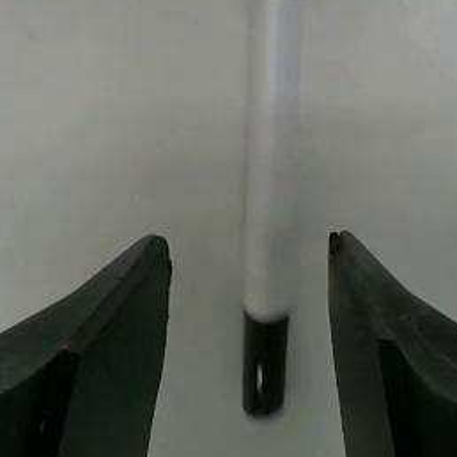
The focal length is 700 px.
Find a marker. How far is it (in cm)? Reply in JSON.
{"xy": [271, 280], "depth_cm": 19.3}
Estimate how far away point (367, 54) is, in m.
0.18
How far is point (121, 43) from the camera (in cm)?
19.4
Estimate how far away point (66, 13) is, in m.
0.20
